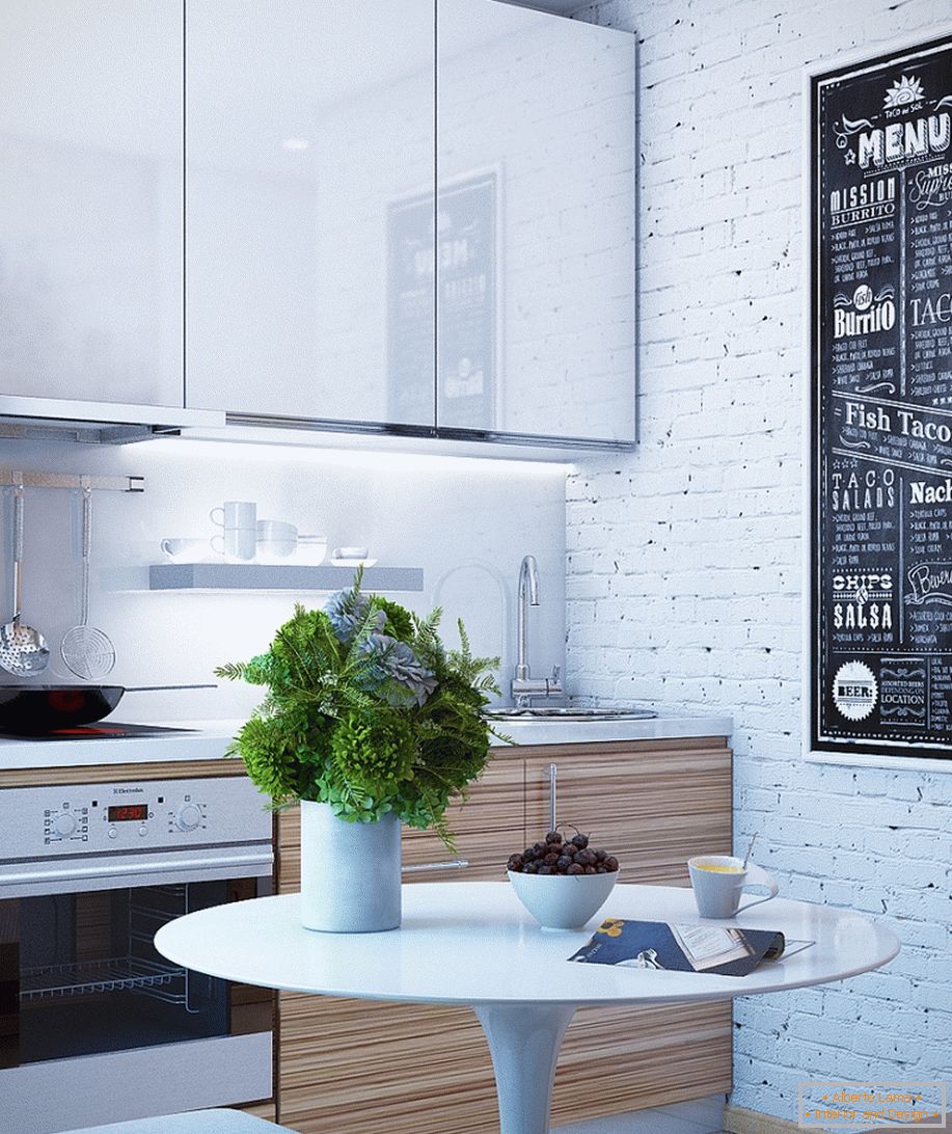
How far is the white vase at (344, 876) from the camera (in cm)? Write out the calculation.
Edge pixels: (327, 804), (327, 933)
Actual size ≈ 16.1 cm
Size in pixels = 933 - 804 = 129 px
Focal length ≈ 1620 px
Distance from the camera = focal length * actual size / size in pixels = 1620 * 16.1 / 129 = 202.2 cm
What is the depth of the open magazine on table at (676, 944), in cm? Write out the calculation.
Edge pixels: (589, 937), (794, 954)
Actual size ≈ 23.8 cm
Size in pixels = sqrt((794 - 589)^2 + (954 - 937)^2) = 206 px
Distance from the camera = focal length * actual size / size in pixels = 1620 * 23.8 / 206 = 187.2 cm
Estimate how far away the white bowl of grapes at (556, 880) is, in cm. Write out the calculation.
Edge pixels: (534, 920), (604, 850)
Actual size ≈ 12.3 cm
Size in pixels = sqrt((604 - 534)^2 + (920 - 850)^2) = 99 px
Distance from the camera = focal length * actual size / size in pixels = 1620 * 12.3 / 99 = 201.3 cm
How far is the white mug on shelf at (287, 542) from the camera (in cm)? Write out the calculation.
Edge pixels: (256, 541), (327, 544)
Actual size ≈ 16.7 cm
Size in pixels = sqrt((327 - 256)^2 + (544 - 541)^2) = 71 px
Distance from the camera = focal length * actual size / size in pixels = 1620 * 16.7 / 71 = 381.0 cm
